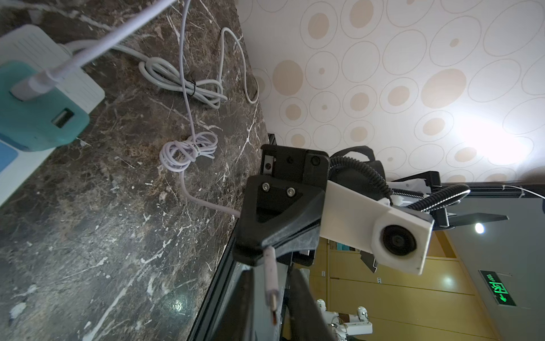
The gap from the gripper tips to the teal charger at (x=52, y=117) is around 15 cm.
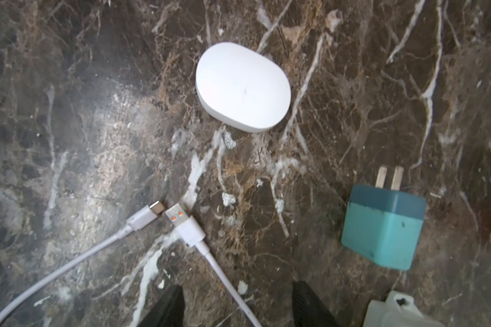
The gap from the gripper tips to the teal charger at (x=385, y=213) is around 10 cm.
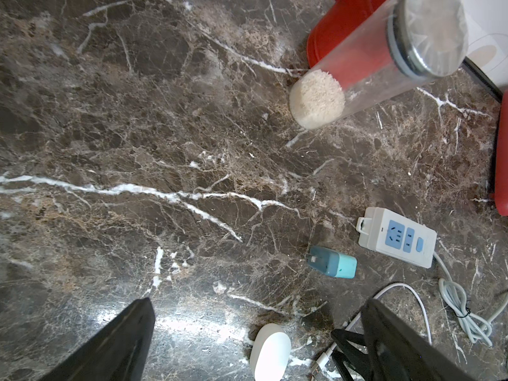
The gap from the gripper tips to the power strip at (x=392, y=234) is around 29 cm.
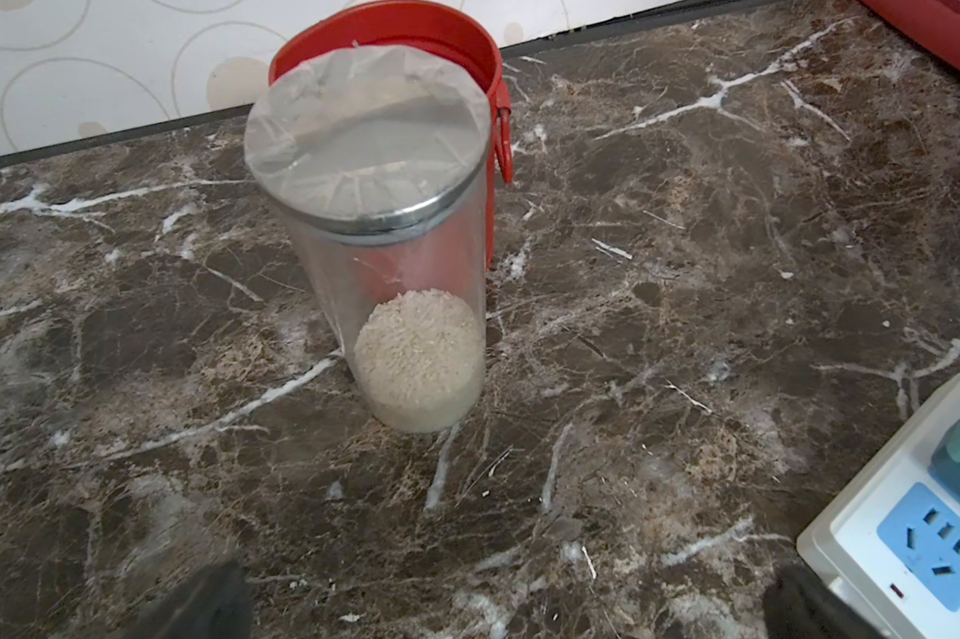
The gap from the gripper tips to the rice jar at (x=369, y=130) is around 11 cm.
